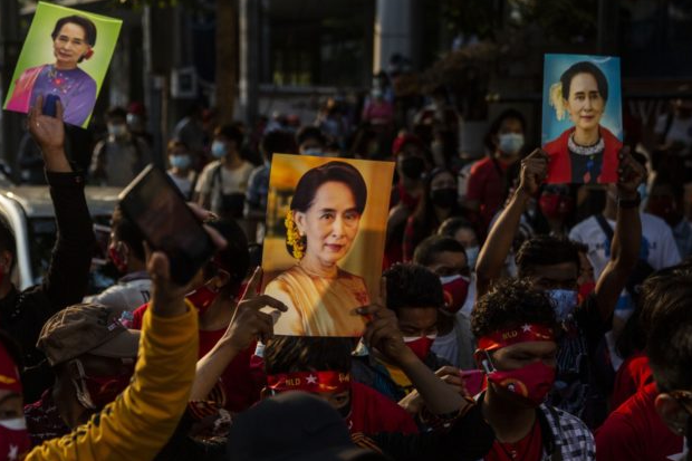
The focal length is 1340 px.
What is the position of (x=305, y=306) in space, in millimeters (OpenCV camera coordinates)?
(-123, 229, 4038)

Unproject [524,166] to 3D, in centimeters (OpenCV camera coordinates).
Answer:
(73, -26, 555)

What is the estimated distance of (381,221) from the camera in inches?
164

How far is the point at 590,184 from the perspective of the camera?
5655 millimetres

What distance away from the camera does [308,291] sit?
13.4 ft

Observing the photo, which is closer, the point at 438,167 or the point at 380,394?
the point at 380,394

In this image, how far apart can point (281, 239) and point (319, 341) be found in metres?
0.39

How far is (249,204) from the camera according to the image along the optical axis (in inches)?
431

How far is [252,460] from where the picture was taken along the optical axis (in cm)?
282

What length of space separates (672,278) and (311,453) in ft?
7.85

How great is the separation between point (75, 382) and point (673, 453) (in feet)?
6.10

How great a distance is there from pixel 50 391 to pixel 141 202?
5.52ft

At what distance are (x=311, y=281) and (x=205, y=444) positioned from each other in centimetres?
68

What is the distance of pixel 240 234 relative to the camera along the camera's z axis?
17.4 ft

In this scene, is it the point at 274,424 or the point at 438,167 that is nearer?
the point at 274,424

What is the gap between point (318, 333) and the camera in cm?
398

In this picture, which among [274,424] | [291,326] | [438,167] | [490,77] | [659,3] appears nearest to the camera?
[274,424]

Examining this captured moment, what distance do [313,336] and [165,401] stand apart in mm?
988

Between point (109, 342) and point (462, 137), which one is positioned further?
point (462, 137)

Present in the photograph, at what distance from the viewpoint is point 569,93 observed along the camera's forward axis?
18.7 feet

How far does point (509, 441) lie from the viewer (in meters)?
4.04

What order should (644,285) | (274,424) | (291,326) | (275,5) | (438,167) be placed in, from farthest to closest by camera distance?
(275,5)
(438,167)
(644,285)
(291,326)
(274,424)

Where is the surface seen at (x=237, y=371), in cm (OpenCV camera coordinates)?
(-38, 50, 472)
